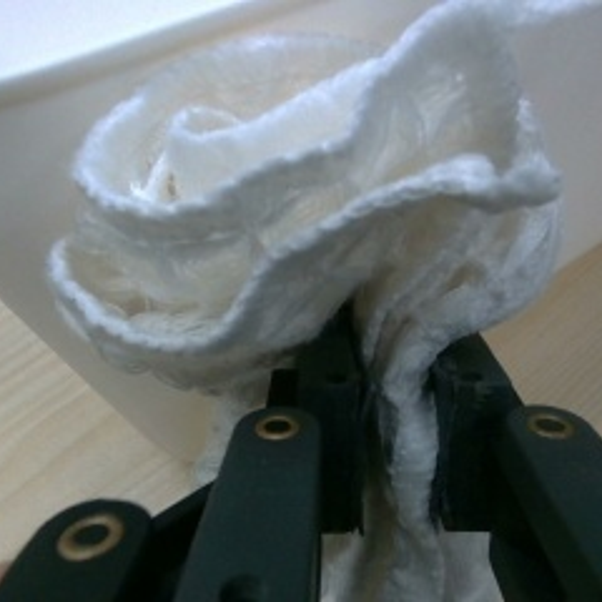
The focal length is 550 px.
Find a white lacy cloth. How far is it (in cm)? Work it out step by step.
Position in the image: (319, 171)
Edge pixels: (58, 302), (528, 302)
Apparent size = 528 − 58 = 470 px
Physical size ≈ 7.6 cm
Distance from the camera = focal length × physical size / apparent size = 550 × 7.6 / 470 = 8.9 cm
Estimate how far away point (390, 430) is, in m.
0.09
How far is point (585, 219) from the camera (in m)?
0.20
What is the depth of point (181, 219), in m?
0.08
